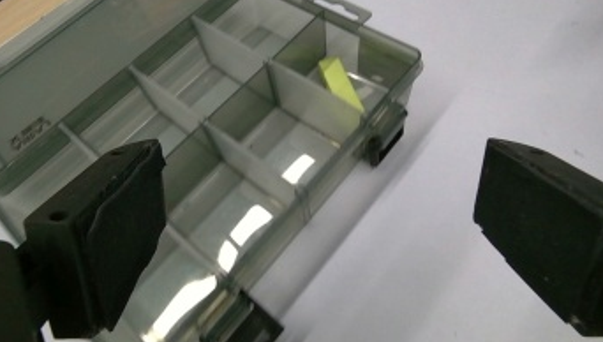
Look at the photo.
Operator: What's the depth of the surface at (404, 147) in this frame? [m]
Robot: 0.217 metres
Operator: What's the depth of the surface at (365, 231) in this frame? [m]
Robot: 0.196 metres
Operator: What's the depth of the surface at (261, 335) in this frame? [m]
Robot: 0.162 metres
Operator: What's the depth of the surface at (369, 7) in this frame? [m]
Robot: 0.271 metres
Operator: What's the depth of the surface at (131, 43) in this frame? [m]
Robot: 0.273 metres
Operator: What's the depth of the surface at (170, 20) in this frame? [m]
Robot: 0.280 metres
